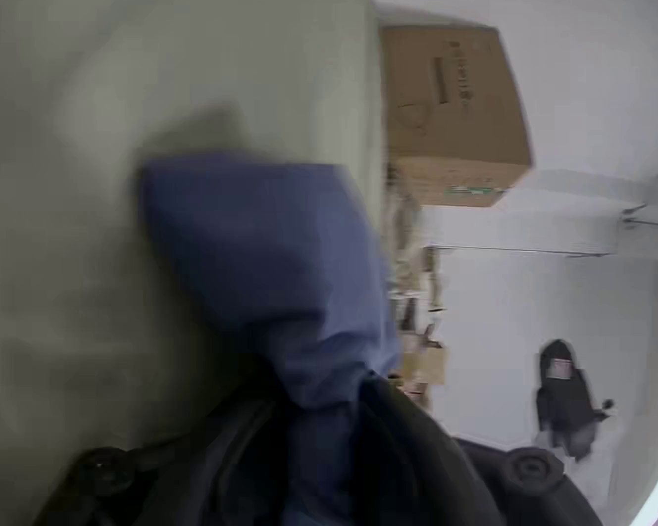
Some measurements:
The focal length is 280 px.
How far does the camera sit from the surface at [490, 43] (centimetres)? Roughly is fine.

around 72cm

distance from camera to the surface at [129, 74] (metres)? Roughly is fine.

around 0.06m

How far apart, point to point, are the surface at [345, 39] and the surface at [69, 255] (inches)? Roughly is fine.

around 16in

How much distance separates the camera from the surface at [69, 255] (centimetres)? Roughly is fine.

around 5cm

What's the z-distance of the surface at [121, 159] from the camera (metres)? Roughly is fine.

around 0.06m

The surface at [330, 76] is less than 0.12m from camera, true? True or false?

false

